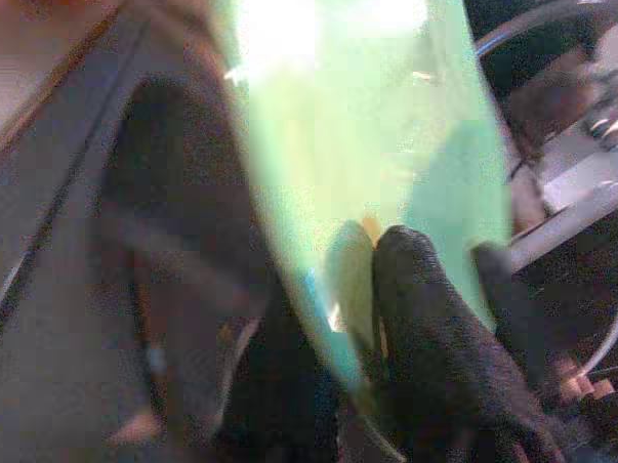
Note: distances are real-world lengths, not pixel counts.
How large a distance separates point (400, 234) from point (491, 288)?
114 mm

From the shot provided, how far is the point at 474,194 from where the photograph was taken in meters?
0.196

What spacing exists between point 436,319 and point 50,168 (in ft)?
0.515

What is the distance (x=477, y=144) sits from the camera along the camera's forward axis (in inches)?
8.05

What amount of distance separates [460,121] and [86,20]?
0.768ft

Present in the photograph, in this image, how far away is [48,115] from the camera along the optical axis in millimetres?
177

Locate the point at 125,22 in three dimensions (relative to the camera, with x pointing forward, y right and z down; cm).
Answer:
(31.2, -13.7, -15.6)

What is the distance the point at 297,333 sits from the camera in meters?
0.064

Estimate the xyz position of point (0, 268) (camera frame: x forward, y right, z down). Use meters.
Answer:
(0.118, -0.087, 0.011)

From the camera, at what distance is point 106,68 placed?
24.9 cm

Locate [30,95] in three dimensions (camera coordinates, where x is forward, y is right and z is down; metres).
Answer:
(0.175, -0.116, -0.057)

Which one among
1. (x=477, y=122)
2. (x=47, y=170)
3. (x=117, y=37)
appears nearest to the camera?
(x=47, y=170)

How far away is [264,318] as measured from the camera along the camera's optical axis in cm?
6.5

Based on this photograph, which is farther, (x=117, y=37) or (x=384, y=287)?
(x=117, y=37)

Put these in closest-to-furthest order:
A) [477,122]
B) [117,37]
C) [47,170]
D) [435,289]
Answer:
[435,289], [47,170], [477,122], [117,37]

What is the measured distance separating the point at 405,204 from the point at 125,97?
0.647 ft

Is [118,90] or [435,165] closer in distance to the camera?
[435,165]

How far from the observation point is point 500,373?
0.057m

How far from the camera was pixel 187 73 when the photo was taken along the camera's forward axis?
37.2 cm

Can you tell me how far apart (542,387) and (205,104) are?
1.132 feet

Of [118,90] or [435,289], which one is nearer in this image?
[435,289]

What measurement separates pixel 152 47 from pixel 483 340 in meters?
0.351

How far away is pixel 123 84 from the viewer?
259 mm
